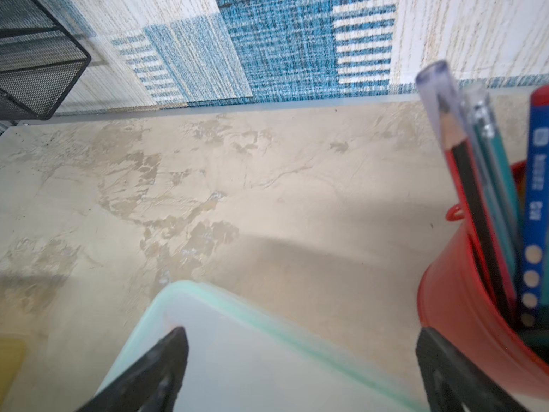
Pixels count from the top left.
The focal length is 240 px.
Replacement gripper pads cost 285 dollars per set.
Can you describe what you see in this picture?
A worn, pale surface holds a red container of pens and pencils and a translucent item with a pale green rim, with a black mesh object at the top left and a blue and white woven fabric behind.
How far to the left or right of where the gripper is pointing is the red pencil cup at column 482, row 329?
74 mm right
What's the range from the camera to the red pencil cup at column 482, row 329?
99 mm
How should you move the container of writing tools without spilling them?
Keep it upright and move slowly.
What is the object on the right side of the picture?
It is a red cup holding pens and pencils.
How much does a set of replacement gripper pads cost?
285 dollars.
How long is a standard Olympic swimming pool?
A standard Olympic swimming pool is 50 metres long.
